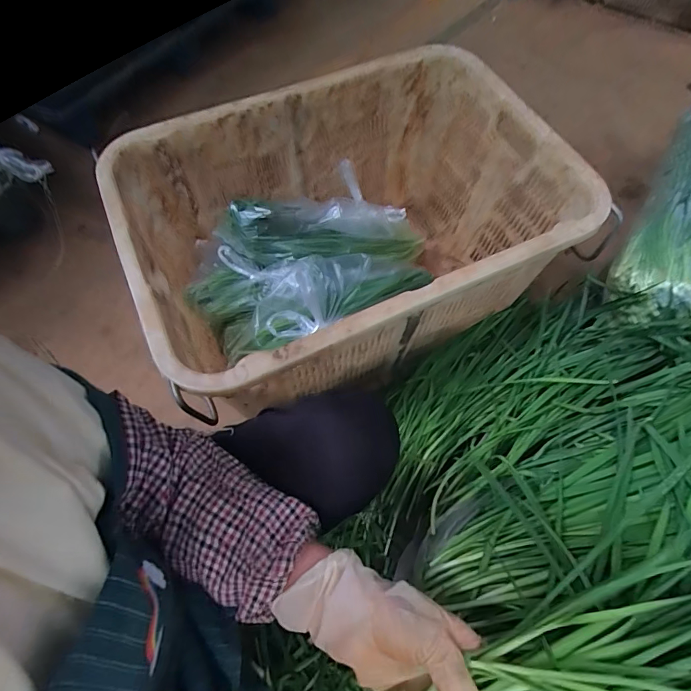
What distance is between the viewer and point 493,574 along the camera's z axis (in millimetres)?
384

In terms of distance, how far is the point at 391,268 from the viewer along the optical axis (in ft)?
2.708

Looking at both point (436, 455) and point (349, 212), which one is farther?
point (349, 212)

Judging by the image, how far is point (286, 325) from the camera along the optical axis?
735mm

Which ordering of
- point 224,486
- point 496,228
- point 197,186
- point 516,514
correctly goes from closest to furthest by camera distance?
point 224,486
point 516,514
point 197,186
point 496,228

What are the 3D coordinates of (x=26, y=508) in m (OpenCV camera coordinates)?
(-0.157, 0.081, 0.202)

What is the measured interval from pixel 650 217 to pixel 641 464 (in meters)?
0.496

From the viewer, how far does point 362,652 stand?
0.267m

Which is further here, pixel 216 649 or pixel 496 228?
pixel 496 228

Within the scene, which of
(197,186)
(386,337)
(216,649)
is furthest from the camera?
(197,186)

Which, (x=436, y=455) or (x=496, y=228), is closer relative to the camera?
(x=436, y=455)

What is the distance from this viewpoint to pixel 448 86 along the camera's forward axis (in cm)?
95.1

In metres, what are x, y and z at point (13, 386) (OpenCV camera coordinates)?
(-0.170, 0.021, 0.210)

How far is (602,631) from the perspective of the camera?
272mm

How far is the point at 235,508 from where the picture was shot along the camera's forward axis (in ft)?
1.045

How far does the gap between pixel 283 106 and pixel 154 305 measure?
48.8 cm

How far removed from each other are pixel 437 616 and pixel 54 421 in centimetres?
25.8

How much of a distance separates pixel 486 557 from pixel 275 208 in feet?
2.184

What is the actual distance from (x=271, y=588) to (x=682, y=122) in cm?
110.9

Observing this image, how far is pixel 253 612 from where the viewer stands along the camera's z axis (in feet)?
0.977

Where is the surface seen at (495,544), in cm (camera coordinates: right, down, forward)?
(14.8, 19.6, 40.4)

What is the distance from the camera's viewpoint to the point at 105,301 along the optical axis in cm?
110.6

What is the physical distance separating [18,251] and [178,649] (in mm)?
1011
